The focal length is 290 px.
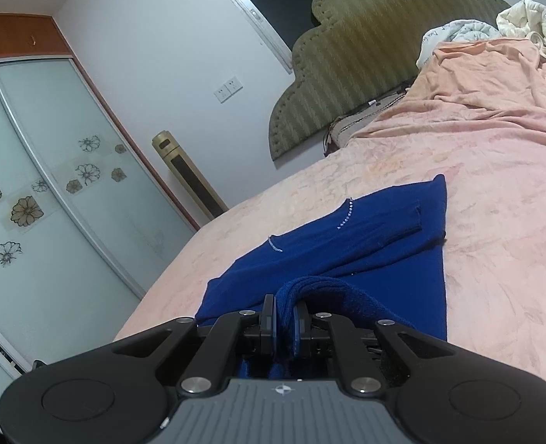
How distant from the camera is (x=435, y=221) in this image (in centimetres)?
31.1

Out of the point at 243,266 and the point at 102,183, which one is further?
the point at 102,183

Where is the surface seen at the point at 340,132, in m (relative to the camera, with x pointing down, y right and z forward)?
(-0.420, 0.312, 1.273)

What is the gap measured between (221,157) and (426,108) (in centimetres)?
137.9

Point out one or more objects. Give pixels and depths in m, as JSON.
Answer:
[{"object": "green padded headboard", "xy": [367, 43], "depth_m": 1.358}, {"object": "beaded neckline", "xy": [347, 216], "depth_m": 0.489}, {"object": "gold tower fan", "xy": [189, 175], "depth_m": 1.604}]

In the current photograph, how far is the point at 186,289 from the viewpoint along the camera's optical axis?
2.304 feet

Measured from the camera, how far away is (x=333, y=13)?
4.282ft

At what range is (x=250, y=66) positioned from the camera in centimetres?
154.4

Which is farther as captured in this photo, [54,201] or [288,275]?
[54,201]

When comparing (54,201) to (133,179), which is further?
(133,179)

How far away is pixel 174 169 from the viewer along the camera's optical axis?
1592 mm

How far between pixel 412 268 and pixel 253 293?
0.262 metres

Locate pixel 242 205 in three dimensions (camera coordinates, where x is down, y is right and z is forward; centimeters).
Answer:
(-6.2, -11.6, 109.3)

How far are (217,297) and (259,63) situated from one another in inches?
58.43

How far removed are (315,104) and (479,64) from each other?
43.59 inches

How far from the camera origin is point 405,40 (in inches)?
51.68

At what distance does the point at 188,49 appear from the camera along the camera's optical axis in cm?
152.3

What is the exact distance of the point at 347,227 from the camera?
1.461ft
